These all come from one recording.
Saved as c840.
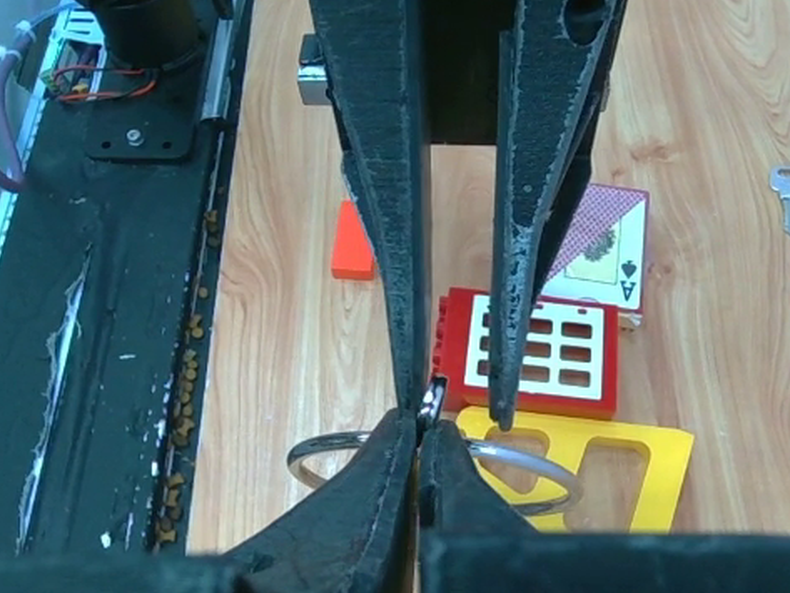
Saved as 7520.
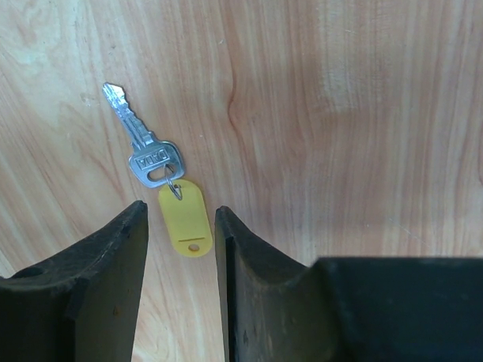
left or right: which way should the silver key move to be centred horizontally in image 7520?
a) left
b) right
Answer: b) right
